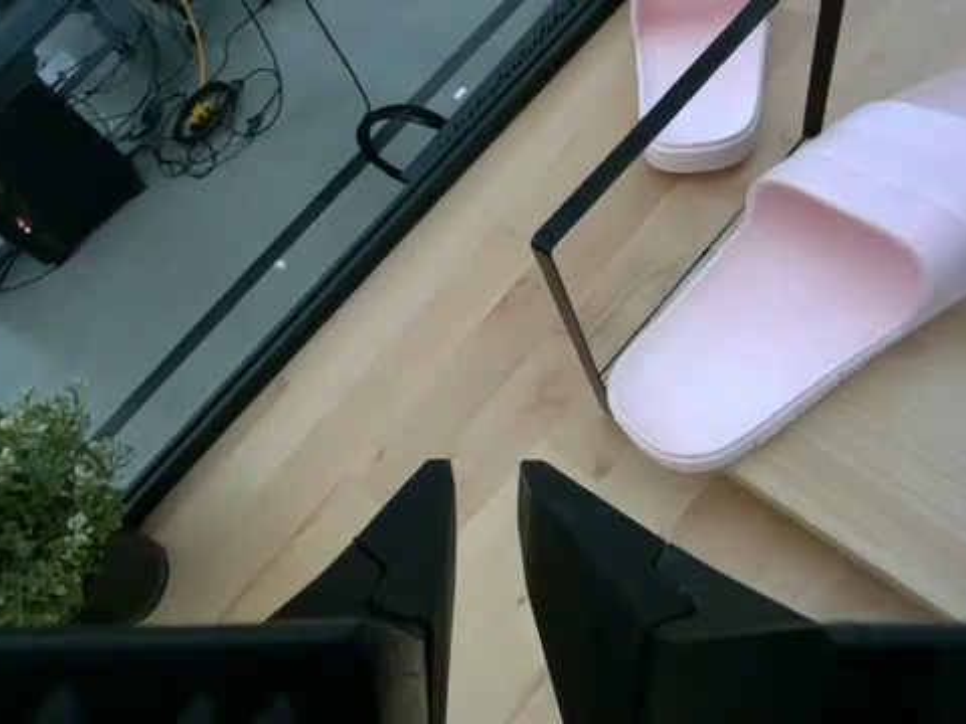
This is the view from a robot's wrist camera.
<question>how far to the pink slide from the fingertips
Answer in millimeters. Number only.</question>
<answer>282</answer>
